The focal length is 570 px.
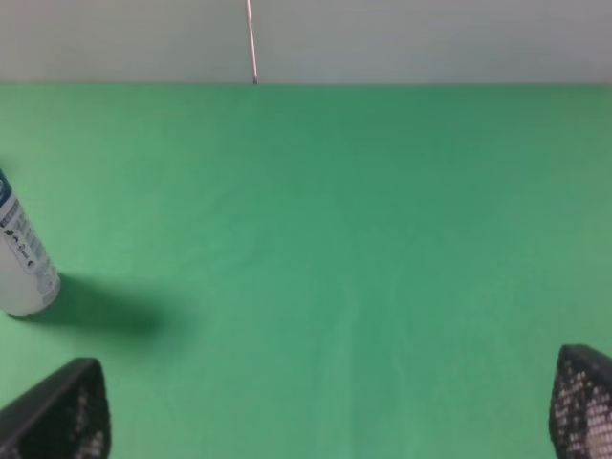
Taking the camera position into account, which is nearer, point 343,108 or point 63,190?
point 63,190

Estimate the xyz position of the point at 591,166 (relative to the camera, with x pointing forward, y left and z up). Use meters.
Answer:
(0.567, -0.281, 0.065)

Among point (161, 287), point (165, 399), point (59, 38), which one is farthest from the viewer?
point (59, 38)

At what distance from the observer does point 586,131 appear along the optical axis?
0.611m

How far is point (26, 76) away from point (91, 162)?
18.7cm

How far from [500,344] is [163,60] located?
47.9 centimetres

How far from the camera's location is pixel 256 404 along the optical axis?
38.9 centimetres

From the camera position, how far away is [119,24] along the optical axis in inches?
24.93

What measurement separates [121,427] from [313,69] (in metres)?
0.454

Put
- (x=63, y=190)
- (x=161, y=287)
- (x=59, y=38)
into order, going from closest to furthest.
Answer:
(x=161, y=287)
(x=63, y=190)
(x=59, y=38)

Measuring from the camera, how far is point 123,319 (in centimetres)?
44.1

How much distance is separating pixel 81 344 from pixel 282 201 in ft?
0.698

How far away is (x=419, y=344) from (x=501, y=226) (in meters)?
0.153

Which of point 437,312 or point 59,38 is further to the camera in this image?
point 59,38

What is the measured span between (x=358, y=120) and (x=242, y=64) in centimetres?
15.4

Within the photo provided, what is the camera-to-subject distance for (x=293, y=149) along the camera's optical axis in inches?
23.41

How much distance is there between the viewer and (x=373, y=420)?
1.247 ft

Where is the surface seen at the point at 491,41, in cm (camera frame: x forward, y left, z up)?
(65.0, -21.1, 21.5)

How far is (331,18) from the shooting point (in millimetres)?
630

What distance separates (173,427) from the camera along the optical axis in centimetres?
37.8

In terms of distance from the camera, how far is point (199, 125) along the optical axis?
2.057 ft

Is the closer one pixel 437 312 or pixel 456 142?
pixel 437 312

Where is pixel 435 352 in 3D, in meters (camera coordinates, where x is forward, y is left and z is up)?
(0.417, -0.095, -0.086)
